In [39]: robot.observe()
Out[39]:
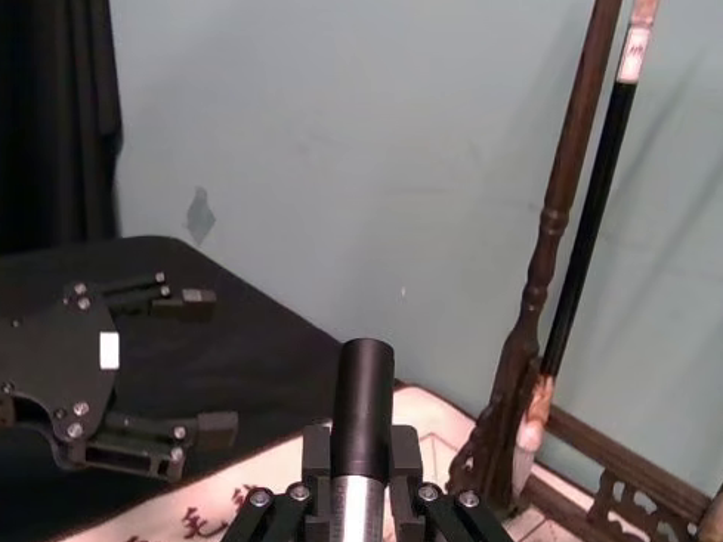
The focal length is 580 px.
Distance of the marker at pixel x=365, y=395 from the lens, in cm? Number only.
16.7
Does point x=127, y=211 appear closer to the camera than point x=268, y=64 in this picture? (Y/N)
N.
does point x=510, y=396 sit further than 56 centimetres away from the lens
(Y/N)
N.
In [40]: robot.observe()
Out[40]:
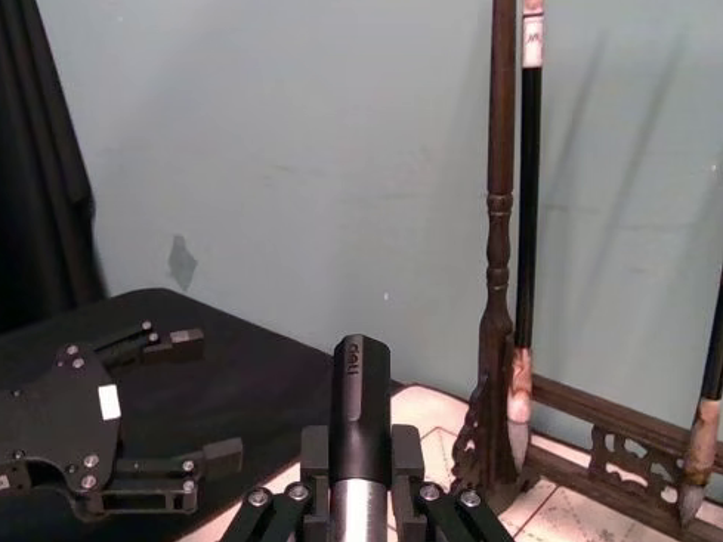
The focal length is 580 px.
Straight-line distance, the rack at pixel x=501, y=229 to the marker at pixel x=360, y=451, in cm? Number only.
17.4
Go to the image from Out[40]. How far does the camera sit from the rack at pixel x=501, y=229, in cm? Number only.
30.0
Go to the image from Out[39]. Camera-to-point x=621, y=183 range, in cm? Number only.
35.8
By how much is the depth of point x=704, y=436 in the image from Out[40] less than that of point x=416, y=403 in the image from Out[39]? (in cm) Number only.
22.7
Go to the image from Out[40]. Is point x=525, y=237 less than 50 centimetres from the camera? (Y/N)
Y.
